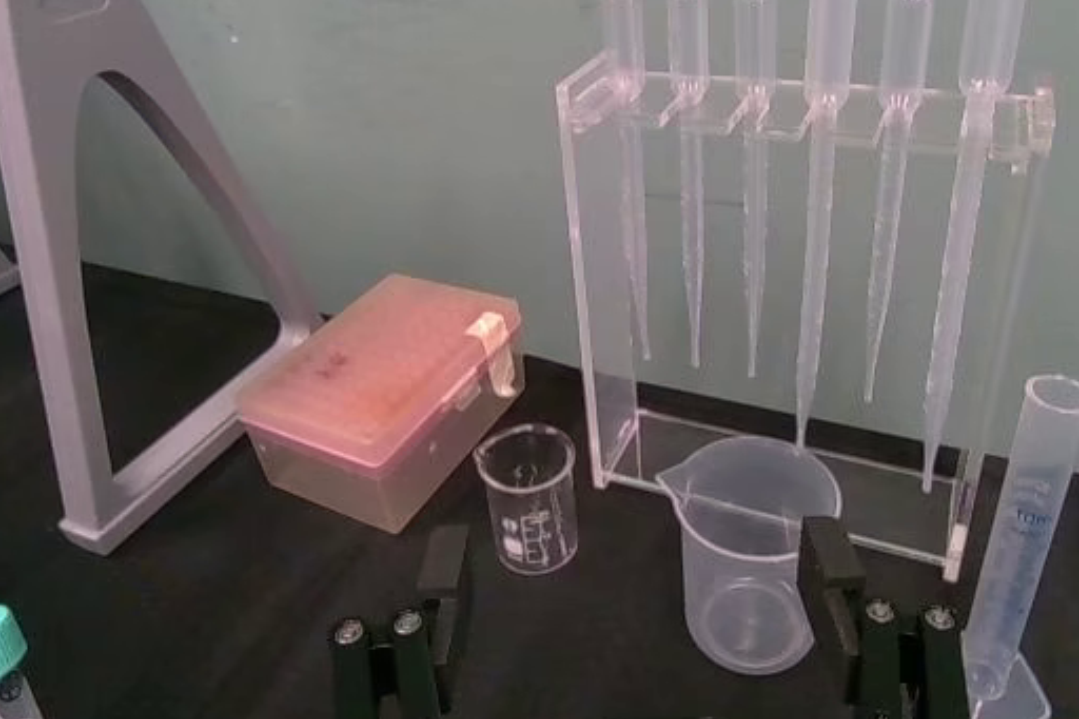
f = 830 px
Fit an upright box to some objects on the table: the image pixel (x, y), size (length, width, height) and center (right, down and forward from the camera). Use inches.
clear plastic beaker: [740, 502], [2.2, 2.1, 2.8], [2.9, 2.8, 12.0] in
clear plastic beaker: [527, 471], [1.5, 1.5, 1.9], [-0.1, 2.3, 13.9] in

